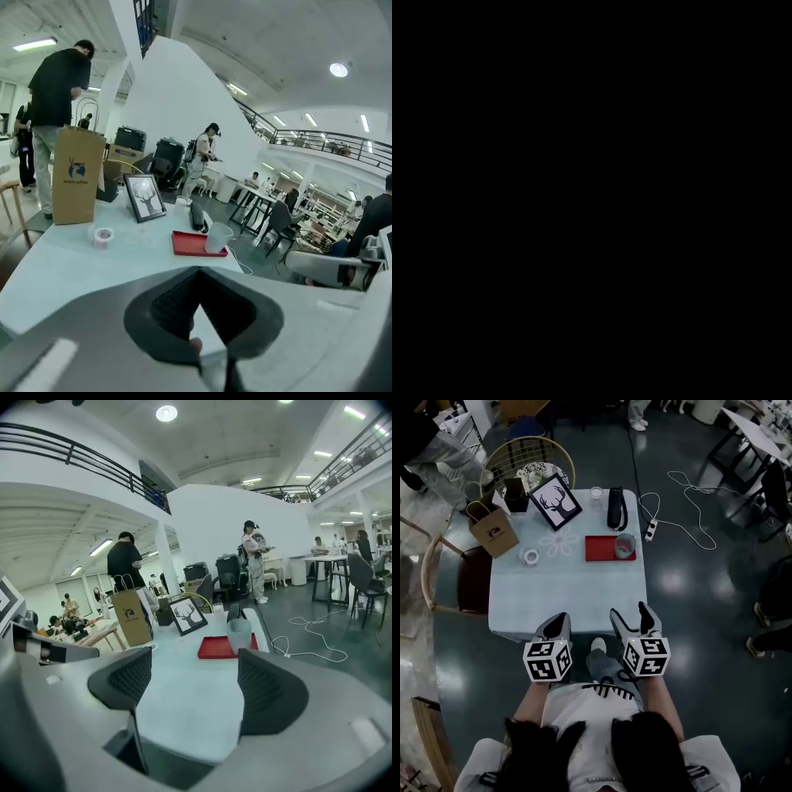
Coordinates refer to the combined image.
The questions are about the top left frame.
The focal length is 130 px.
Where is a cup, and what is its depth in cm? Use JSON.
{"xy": [218, 238], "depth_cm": 41.8}
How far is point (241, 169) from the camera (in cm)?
362.0
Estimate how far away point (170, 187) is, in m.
2.683
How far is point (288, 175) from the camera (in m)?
4.292
